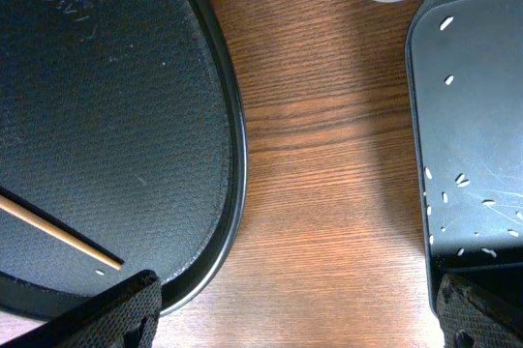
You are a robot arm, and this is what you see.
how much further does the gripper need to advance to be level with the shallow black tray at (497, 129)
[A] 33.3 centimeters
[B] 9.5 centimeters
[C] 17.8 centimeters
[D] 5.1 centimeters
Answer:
B
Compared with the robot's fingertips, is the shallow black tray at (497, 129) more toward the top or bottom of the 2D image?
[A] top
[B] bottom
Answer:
A
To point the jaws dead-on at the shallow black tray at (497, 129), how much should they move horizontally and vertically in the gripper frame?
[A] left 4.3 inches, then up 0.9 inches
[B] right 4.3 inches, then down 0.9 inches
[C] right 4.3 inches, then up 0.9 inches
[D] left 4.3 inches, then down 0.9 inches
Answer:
C
